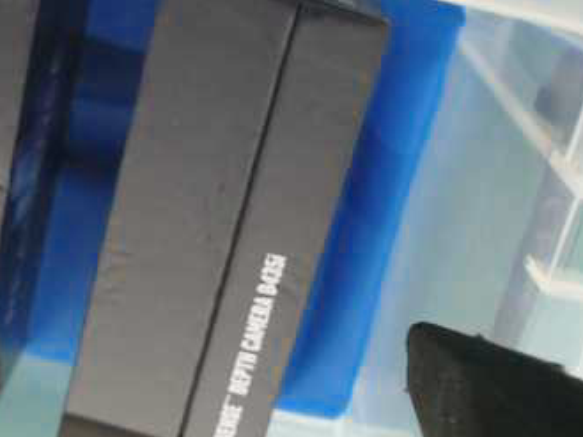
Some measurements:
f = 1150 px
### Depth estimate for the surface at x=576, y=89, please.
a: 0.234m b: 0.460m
a

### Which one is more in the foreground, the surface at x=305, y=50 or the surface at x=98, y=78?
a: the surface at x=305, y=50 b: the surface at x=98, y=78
a

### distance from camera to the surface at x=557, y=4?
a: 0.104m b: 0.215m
b

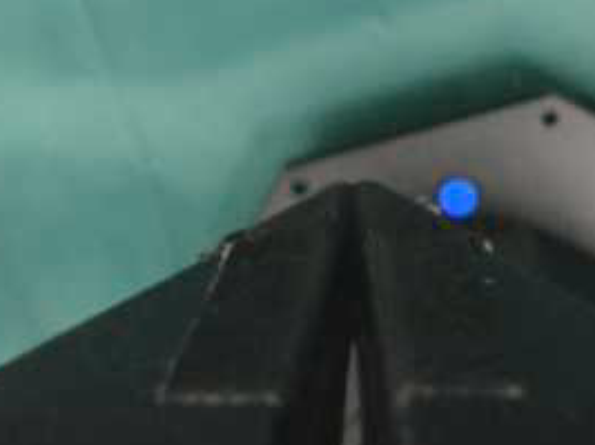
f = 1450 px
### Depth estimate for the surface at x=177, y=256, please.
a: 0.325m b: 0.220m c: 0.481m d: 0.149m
c

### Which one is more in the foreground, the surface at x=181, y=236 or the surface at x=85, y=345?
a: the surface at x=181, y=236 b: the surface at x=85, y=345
b

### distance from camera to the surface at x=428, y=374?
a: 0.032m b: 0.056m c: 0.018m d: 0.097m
d

